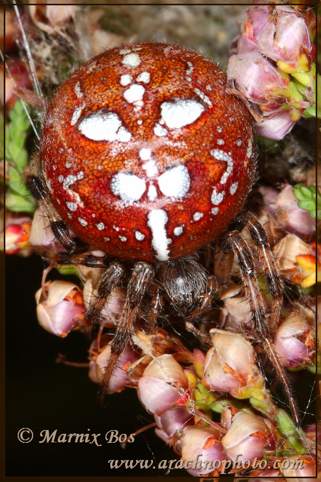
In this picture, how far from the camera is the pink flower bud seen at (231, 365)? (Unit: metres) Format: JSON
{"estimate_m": 0.034}

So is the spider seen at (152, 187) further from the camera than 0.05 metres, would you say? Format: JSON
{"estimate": false}

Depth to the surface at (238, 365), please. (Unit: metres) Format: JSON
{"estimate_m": 0.034}

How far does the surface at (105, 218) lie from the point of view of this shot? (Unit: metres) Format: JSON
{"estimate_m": 0.036}

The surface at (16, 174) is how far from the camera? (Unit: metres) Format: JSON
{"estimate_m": 0.045}

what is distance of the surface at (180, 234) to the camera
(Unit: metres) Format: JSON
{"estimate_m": 0.036}

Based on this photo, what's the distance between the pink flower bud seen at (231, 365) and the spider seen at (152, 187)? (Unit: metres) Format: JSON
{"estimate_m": 0.010}

